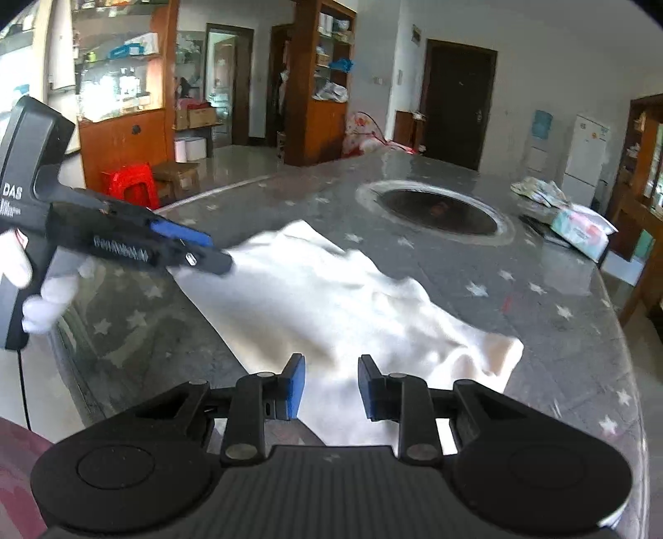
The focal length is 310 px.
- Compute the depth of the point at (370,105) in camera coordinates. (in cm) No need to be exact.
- Looks like 330 centimetres.
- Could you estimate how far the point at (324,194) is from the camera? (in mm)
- Somewhere near 527 millimetres.
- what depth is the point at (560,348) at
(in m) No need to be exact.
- Approximately 0.24 metres.
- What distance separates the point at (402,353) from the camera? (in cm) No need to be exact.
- Around 20 centimetres.
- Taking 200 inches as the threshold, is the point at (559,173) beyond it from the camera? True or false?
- false
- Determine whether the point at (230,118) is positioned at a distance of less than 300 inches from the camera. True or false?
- true
